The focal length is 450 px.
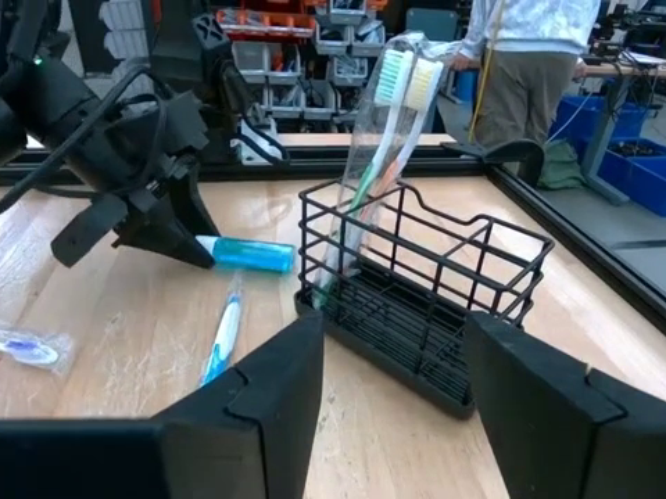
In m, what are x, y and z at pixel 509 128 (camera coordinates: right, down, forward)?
(0.844, -0.578, 2.111)

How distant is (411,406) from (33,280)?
12.51 inches

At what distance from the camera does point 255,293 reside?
37.6cm

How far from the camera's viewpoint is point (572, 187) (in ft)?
9.29

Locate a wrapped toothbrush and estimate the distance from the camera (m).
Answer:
[383, 117], 0.263 m

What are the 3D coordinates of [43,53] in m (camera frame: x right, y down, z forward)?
(-0.199, -0.135, 0.316)

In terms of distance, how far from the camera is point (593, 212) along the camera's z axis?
251.9 cm

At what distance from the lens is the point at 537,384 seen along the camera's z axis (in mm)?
70

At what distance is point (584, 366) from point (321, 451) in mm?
209

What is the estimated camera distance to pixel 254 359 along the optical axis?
0.255ft

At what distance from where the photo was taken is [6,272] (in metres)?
0.39

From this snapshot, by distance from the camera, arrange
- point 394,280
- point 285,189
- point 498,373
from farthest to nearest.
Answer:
point 285,189 → point 394,280 → point 498,373

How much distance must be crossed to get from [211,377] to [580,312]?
0.30 metres

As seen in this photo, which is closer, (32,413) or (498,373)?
(498,373)

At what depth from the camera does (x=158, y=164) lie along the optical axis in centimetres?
35.4

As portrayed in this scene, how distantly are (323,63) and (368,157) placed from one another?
2007 millimetres

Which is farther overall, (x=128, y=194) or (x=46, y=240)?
(x=46, y=240)

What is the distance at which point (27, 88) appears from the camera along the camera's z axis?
1.017ft
